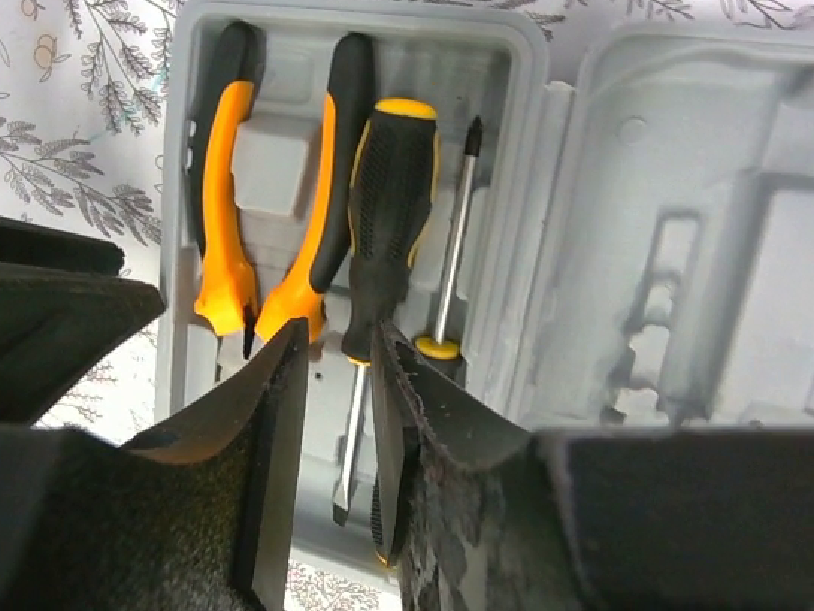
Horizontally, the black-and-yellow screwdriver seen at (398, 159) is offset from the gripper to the right.
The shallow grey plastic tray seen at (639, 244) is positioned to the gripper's right.
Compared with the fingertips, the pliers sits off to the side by 4.0 cm to the left.
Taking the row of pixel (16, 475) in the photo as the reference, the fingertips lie above it.
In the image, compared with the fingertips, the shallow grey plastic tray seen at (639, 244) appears higher.
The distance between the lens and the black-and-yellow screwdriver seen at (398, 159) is 17.0 cm.
